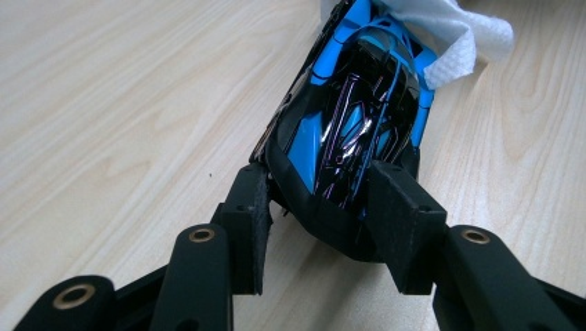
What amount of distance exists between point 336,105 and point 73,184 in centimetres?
14.5

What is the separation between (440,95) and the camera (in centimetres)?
18.1

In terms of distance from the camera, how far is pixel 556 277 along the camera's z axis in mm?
123

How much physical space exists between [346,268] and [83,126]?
17.2 centimetres

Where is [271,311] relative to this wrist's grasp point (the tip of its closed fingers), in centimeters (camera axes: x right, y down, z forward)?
(-1.8, 5.2, 0.8)

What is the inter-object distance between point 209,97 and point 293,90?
9.6 cm

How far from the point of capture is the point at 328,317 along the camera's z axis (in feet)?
0.391

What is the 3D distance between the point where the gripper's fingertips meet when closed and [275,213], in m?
0.036

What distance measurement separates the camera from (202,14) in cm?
23.9

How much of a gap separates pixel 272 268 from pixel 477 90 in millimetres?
161

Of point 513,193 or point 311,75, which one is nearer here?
point 311,75

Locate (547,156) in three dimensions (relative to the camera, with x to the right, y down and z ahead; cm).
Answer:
(13.3, -0.5, 15.5)

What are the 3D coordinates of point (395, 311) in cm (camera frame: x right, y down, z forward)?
(4.1, 5.8, 11.9)

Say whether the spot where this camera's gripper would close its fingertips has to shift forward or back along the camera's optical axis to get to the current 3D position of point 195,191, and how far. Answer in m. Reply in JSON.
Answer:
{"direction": "forward", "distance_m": 0.039}

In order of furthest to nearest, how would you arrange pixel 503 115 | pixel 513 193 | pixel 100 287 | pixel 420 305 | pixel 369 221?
1. pixel 503 115
2. pixel 513 193
3. pixel 420 305
4. pixel 369 221
5. pixel 100 287

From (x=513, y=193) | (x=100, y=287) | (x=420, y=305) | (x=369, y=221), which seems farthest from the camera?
(x=513, y=193)

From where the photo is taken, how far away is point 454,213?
14.1 cm

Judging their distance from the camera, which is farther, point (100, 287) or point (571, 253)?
point (571, 253)

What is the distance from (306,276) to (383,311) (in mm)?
34

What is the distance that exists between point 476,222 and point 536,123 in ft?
0.257

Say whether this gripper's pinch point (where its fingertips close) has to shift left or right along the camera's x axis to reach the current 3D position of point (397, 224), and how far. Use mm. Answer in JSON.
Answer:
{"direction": "right", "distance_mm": 18}

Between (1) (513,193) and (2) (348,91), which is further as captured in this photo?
(1) (513,193)

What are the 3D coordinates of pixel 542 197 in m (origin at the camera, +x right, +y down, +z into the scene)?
(0.120, 0.016, 0.143)

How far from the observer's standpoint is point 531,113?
17.1 cm

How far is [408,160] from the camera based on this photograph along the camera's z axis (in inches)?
4.39

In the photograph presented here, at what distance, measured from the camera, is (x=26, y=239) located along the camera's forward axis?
0.142 m

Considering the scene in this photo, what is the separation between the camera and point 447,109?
175 millimetres
